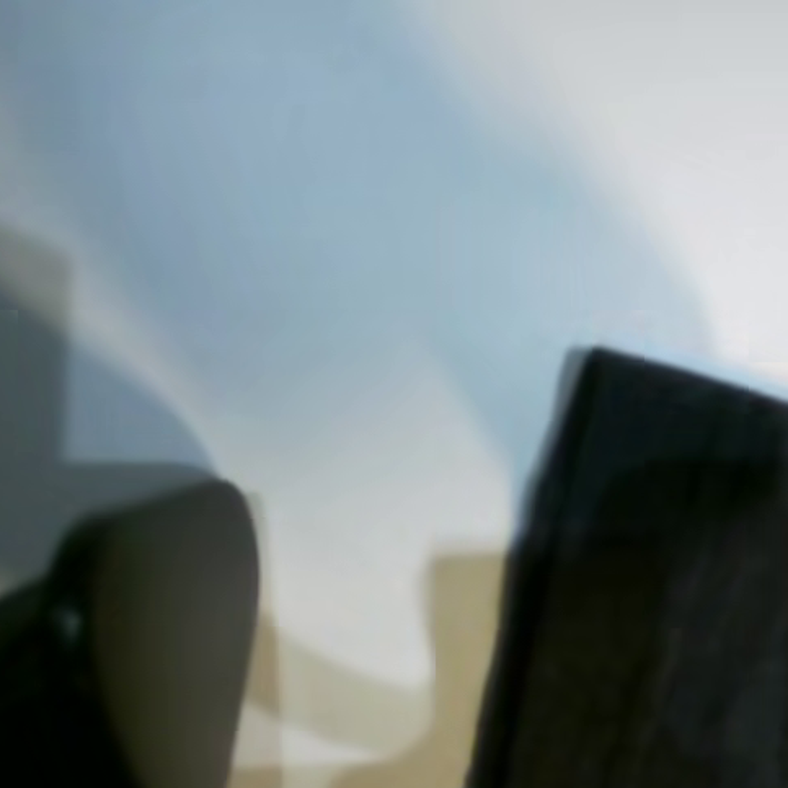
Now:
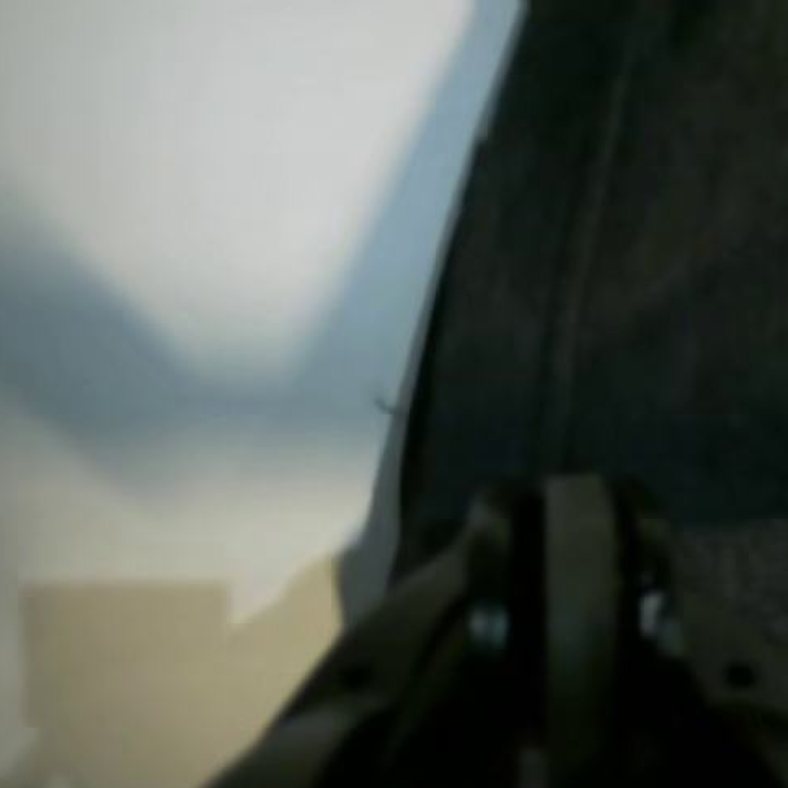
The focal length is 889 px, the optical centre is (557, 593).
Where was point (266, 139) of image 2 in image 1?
[312, 720]
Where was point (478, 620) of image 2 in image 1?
on the gripper
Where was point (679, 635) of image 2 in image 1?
on the gripper
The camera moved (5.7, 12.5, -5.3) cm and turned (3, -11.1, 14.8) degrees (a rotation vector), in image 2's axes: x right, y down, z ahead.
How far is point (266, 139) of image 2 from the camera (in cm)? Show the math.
In image 1: (312, 720)
Lens distortion: small
Without the rotation = (312, 720) rotated by (-3, 11.1, -14.8) degrees = (532, 799)
Disparity in y = 799 - 139 = 660 px
Pixels from centre = 799 - 593 = 206 px
Depth = (focal length * move down - pixels from centre * move ahead) / disparity = (889 * 12.5 - 206 * (-5.3)) / 660 = (11112.5 - (-1091.8)) / 660 = 12204.3 / 660 = 18.5 cm
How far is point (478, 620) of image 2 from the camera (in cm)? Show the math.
In image 1: it moves with the camera, so can't triangulate
Depth by eye ≈ 9.4 cm
